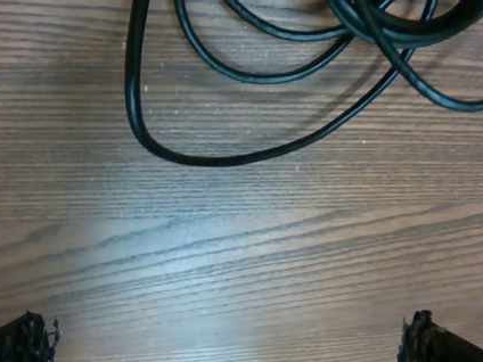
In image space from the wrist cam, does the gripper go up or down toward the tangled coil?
Go up to aim at the tangled coil.

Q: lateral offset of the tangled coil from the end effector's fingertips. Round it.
3 inches right, approximately.

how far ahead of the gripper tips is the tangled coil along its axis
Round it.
Roughly 4 inches ahead of the tips.

